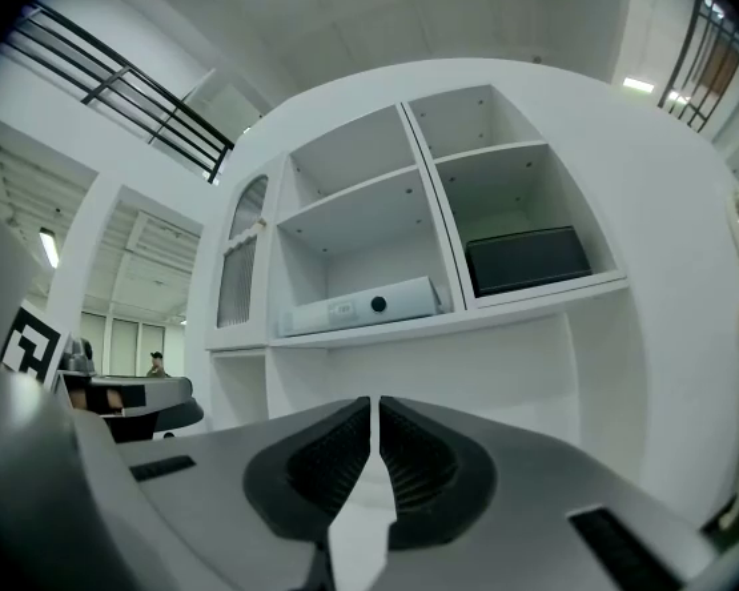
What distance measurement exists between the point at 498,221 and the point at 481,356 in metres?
0.39

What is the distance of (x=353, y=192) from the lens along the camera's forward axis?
0.44 meters

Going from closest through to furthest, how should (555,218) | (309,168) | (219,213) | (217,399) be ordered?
(555,218)
(217,399)
(309,168)
(219,213)

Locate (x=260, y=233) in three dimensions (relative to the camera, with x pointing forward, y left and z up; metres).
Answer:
(0.512, 0.302, 0.173)

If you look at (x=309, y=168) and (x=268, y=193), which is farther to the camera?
(x=309, y=168)

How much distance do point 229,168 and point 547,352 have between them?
9.157ft

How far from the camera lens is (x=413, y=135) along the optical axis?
409mm

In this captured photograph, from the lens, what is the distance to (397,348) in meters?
0.55

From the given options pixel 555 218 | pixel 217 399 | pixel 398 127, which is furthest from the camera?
pixel 398 127

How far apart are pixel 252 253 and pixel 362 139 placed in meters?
0.51

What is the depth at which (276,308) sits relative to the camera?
0.46m

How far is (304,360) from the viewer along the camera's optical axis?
20.22 inches

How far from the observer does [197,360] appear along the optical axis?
1.02 meters

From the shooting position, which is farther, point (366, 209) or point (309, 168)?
point (309, 168)

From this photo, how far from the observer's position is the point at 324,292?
2.202 ft

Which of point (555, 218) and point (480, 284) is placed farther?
point (555, 218)

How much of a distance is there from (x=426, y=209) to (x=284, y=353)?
51.5cm

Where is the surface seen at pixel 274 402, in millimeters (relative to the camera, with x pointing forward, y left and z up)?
(393, 212, -236)

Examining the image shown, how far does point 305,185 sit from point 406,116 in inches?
16.66

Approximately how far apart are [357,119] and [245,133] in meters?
2.59

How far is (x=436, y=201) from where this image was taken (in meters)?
0.34

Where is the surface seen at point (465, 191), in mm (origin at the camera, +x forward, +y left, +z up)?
(434, -232, 258)

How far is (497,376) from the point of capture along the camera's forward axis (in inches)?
17.08
